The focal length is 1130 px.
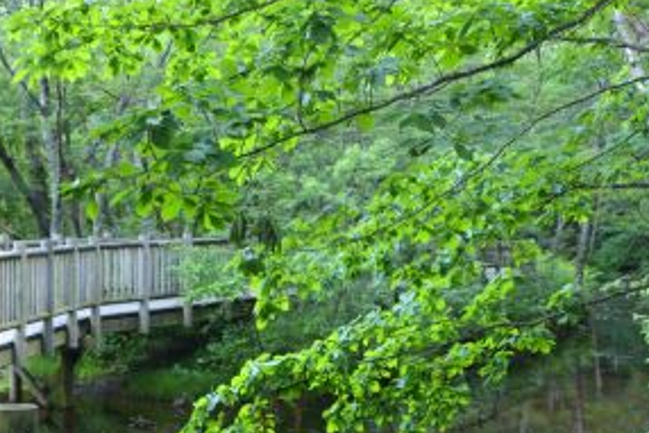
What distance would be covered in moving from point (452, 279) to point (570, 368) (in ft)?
54.3

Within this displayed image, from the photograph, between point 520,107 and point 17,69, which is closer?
point 17,69

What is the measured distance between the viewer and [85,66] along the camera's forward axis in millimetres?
4972

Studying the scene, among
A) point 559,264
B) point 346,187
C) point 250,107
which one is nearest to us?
point 250,107

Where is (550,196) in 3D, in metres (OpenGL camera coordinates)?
(1.00, 0.09, -5.09)

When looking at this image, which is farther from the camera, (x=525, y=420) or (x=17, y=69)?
(x=525, y=420)

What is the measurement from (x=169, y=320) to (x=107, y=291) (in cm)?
195

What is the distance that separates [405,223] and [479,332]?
0.74 metres

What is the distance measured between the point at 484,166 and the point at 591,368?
16.9m

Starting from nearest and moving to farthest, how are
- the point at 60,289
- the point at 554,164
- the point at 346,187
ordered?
the point at 554,164 → the point at 60,289 → the point at 346,187

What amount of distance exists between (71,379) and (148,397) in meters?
1.92

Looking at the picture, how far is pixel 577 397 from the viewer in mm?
18089

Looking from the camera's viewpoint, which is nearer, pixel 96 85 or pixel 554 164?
pixel 554 164

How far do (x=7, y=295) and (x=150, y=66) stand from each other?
7.67m

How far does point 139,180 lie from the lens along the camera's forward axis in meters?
3.89

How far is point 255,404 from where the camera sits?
5.43 meters

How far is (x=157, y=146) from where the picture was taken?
3711mm

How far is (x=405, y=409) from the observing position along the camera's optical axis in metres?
5.78

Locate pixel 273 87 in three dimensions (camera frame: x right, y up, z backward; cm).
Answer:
(-18, 46, -412)

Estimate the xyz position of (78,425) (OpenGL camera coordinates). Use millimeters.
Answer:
(-3858, -3264, -17475)

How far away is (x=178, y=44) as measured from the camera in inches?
185

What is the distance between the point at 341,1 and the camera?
4314mm

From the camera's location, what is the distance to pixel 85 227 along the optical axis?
22754 mm
